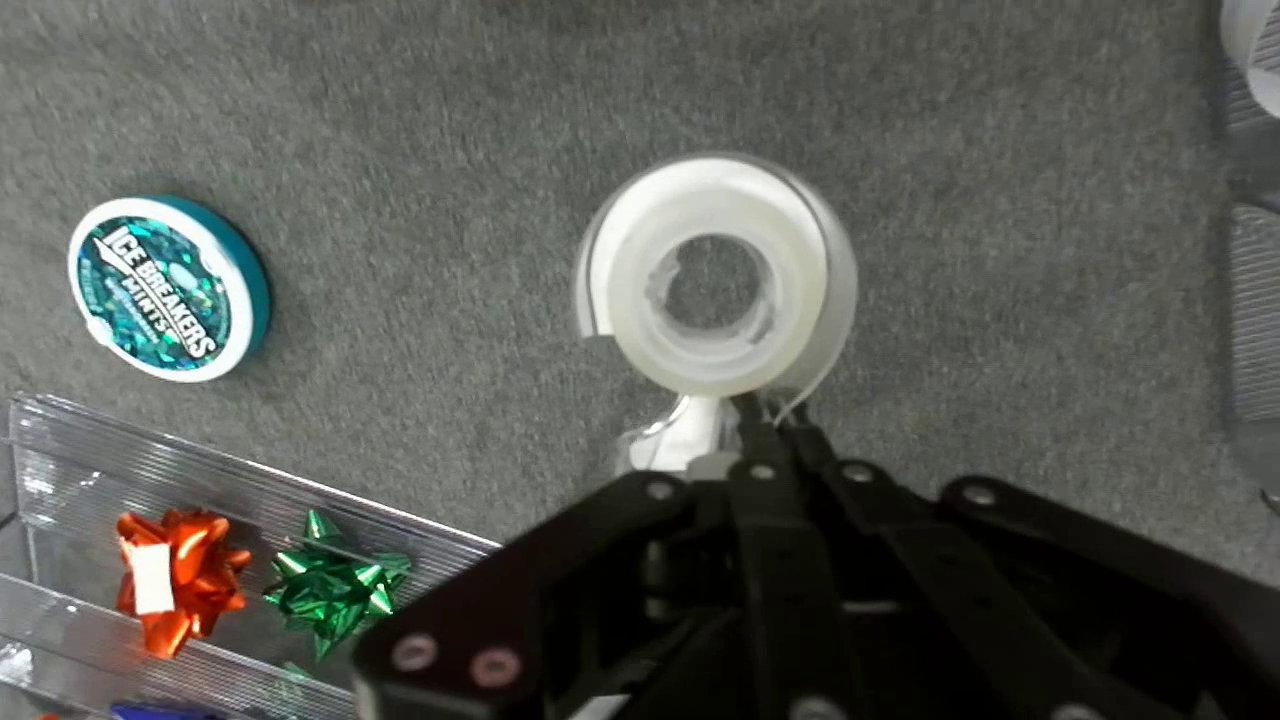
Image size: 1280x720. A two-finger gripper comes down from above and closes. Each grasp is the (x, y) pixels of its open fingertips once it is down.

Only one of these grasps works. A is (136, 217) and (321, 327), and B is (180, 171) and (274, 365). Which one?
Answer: B

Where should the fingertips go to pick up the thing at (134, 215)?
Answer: [[120, 181], [243, 376]]

